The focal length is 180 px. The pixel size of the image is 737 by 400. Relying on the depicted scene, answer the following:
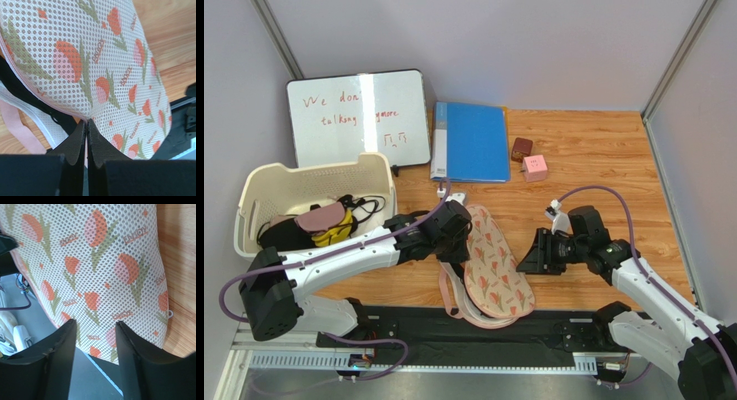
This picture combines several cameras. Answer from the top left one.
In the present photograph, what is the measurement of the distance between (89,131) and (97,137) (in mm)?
10

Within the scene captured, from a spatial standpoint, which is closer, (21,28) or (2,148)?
(21,28)

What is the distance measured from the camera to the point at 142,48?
0.23 m

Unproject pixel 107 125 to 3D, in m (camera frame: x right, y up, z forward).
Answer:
(0.010, -0.028, 0.184)

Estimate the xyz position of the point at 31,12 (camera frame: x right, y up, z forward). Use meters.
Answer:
(-0.046, 0.059, 0.120)

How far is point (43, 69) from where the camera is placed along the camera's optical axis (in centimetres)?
12.6

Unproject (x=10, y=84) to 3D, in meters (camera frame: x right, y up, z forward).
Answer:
(-0.086, 0.014, 0.168)

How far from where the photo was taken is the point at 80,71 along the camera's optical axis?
0.15m

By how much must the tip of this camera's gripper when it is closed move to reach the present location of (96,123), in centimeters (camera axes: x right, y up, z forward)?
(0.8, -0.3, 1.8)

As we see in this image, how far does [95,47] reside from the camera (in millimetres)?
165

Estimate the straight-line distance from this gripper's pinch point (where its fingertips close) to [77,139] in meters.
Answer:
0.05

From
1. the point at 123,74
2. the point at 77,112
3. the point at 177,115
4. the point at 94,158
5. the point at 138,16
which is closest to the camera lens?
the point at 94,158

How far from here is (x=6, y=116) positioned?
0.22m

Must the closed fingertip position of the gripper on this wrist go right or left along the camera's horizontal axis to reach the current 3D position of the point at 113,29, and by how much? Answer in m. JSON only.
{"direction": "right", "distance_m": 0.025}

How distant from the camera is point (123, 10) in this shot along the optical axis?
20.1 cm

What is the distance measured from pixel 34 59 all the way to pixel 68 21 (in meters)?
0.04

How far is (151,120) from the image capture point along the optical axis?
0.25 meters

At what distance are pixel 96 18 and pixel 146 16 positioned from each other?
0.13 meters

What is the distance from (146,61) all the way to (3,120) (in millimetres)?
206

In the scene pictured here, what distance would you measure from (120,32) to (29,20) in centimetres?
10.8

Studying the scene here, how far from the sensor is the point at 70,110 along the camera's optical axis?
0.14m

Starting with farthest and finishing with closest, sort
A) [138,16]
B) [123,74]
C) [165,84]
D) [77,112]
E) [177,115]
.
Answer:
[177,115]
[165,84]
[138,16]
[123,74]
[77,112]

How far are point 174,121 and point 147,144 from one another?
0.14 meters

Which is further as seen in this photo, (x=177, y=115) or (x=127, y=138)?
(x=177, y=115)

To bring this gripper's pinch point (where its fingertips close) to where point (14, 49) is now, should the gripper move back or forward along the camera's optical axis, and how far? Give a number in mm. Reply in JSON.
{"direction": "back", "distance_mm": 35}

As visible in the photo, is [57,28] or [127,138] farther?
[127,138]

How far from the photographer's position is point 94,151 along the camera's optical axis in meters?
0.08
